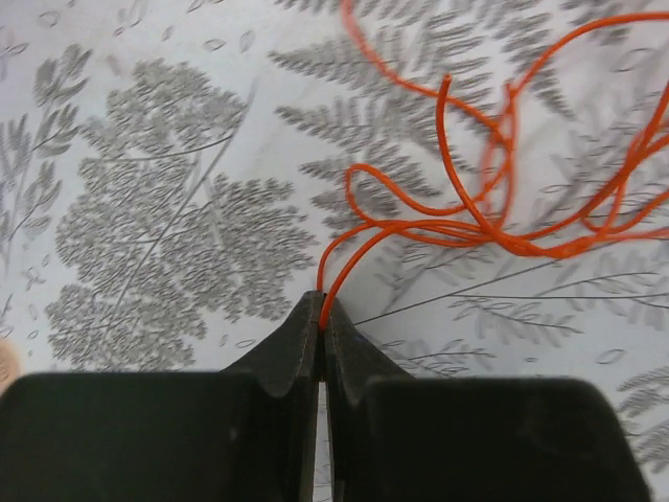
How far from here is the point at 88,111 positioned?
0.16 meters

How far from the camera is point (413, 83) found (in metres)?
0.13

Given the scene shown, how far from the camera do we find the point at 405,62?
0.13 m

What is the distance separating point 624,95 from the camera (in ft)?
0.38

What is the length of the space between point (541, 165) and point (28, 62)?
0.633ft

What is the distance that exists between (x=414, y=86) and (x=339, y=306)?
0.07 metres

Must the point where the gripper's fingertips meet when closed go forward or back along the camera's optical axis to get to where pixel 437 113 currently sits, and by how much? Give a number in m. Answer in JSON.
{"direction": "back", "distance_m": 0.022}

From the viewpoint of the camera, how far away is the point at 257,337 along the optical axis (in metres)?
0.16

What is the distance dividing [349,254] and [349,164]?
31mm

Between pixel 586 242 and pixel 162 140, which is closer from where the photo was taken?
pixel 586 242

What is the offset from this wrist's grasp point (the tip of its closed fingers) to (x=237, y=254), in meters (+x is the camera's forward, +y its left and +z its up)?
(0.008, 0.032, 0.018)

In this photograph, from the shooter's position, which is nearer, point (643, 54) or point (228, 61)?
point (643, 54)

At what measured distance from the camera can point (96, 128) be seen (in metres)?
0.16

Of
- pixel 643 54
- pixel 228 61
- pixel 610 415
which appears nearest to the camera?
pixel 610 415

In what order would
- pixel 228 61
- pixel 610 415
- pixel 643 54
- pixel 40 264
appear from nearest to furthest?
pixel 610 415 < pixel 643 54 < pixel 228 61 < pixel 40 264

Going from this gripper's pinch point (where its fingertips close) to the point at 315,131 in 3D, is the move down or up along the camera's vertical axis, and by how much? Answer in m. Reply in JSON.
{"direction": "up", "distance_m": 0.060}

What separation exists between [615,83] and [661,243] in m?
0.05

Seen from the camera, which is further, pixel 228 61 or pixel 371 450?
pixel 228 61

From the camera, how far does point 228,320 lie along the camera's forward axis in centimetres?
16.6

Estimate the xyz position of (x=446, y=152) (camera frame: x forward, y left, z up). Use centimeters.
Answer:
(13.0, -3.8, 3.3)

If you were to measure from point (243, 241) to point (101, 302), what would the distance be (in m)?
0.08

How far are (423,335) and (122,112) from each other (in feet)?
0.46

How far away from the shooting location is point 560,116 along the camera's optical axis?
120 mm

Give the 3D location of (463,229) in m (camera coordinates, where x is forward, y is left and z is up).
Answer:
(0.134, -0.045, 0.008)

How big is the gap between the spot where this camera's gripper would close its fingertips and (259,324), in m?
0.03

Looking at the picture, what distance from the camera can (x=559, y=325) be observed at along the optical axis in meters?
0.13

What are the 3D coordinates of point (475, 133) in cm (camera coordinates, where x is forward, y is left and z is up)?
(12.6, -4.6, 3.8)
